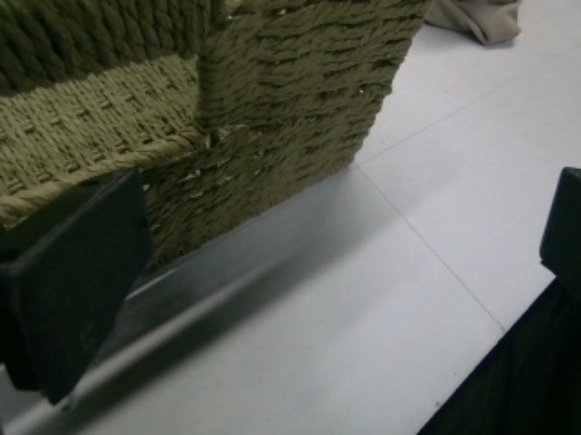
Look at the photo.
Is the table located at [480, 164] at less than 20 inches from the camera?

yes

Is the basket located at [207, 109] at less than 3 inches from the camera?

no

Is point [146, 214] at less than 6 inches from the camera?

yes

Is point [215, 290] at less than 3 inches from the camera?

no

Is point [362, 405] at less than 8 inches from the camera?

yes

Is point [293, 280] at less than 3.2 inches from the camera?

no

